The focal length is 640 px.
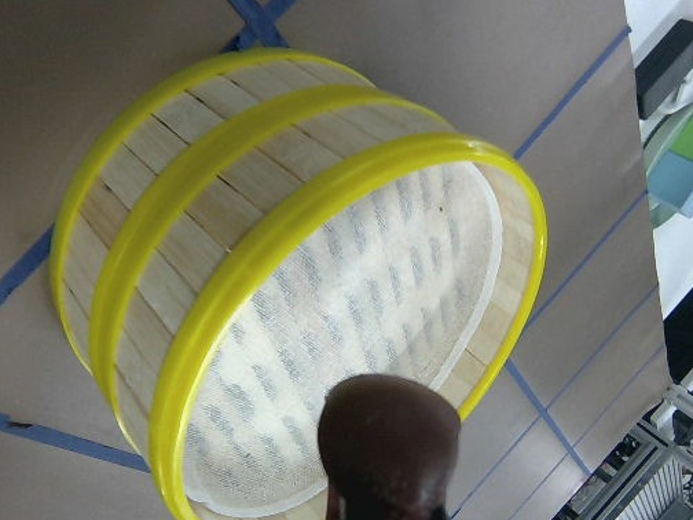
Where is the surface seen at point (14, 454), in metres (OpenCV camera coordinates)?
(-0.183, 0.107, 0.347)

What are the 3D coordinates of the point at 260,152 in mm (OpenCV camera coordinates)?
(-33, -41, 242)

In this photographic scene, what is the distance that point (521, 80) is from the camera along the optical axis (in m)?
0.45

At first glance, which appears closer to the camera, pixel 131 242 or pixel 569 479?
pixel 131 242

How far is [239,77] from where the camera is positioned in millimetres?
282

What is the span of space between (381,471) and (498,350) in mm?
253

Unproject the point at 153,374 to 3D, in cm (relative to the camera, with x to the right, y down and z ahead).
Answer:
(-7.1, 4.2, 23.1)

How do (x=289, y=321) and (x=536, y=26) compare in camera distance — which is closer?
(x=289, y=321)

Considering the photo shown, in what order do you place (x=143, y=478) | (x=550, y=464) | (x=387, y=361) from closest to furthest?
1. (x=387, y=361)
2. (x=143, y=478)
3. (x=550, y=464)

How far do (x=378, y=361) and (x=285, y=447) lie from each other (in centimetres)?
7.0

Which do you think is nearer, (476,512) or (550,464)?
(476,512)

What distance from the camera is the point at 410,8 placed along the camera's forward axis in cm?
35.8

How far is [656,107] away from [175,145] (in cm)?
61.9

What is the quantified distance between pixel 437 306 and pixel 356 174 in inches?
6.38

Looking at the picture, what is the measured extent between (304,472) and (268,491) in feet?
0.09

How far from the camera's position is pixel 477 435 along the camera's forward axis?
75.6cm

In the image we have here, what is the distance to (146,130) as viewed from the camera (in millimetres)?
272

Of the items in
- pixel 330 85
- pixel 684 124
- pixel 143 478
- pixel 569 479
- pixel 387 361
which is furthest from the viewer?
pixel 569 479

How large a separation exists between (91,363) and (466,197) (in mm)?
191

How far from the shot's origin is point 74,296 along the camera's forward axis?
284 millimetres

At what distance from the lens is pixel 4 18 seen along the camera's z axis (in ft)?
0.79

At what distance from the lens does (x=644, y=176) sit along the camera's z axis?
2.185ft

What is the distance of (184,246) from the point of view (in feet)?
0.76
